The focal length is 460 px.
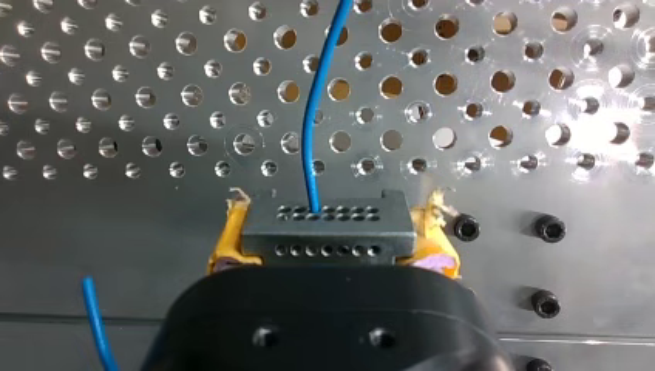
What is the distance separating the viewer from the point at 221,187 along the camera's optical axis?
196 mm

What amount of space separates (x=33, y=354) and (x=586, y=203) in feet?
0.85

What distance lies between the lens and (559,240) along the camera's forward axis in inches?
7.06

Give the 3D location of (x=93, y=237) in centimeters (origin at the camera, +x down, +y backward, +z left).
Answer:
(2.1, -21.0, 10.5)

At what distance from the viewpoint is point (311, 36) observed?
178 millimetres

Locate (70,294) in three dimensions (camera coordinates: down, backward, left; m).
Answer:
(0.049, -0.218, 0.120)

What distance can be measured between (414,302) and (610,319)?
0.473 ft

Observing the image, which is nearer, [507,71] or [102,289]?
[507,71]

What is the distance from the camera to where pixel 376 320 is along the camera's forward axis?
7.6 centimetres

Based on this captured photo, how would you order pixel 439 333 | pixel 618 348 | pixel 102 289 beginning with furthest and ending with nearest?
pixel 102 289, pixel 618 348, pixel 439 333

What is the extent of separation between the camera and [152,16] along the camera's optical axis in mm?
185

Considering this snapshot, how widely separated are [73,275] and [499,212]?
7.51 inches

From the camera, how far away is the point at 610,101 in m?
0.17

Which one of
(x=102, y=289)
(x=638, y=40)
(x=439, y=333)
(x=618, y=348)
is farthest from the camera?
(x=102, y=289)

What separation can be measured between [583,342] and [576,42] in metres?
0.12

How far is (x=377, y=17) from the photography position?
0.567 ft

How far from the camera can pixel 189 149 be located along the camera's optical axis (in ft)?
0.64

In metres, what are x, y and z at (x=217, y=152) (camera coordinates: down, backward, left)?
(-0.016, -0.193, 0.046)

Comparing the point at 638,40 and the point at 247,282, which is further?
the point at 638,40

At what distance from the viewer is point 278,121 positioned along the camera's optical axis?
18.6 centimetres

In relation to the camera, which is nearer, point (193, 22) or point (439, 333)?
point (439, 333)

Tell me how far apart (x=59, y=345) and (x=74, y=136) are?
0.340 feet

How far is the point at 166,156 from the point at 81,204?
0.156 ft
